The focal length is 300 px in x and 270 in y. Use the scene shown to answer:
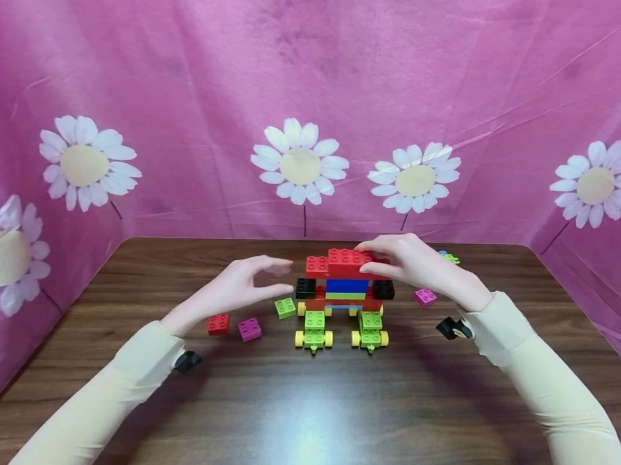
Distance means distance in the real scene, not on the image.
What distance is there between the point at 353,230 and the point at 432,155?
25.2 cm

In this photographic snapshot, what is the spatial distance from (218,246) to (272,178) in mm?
263

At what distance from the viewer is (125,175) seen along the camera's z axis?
0.619 metres

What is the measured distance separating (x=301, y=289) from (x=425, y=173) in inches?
13.44

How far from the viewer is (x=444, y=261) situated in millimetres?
358

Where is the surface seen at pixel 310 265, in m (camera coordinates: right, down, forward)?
(0.001, 0.053, 0.437)

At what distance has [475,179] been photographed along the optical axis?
58.3cm

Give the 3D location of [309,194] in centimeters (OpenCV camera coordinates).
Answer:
(-0.1, -8.7, 61.1)

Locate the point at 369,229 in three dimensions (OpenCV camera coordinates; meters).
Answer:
(0.137, -0.008, 0.684)

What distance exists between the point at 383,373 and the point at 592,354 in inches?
15.28

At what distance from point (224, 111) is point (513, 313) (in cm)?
52.3

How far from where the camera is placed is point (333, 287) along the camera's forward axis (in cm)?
46.3

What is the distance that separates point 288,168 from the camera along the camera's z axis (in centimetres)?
57.2

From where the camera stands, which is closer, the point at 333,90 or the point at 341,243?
the point at 333,90

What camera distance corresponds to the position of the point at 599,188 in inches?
20.62

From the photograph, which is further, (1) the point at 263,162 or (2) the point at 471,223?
(2) the point at 471,223

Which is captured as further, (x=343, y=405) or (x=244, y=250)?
(x=244, y=250)

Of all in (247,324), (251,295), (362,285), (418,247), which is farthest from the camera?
(247,324)

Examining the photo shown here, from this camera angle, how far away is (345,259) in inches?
16.61

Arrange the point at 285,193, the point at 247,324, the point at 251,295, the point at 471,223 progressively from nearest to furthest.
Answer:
1. the point at 251,295
2. the point at 247,324
3. the point at 285,193
4. the point at 471,223

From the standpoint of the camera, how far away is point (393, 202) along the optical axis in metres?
0.624

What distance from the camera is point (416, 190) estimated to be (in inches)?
23.35

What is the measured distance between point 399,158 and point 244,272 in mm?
353
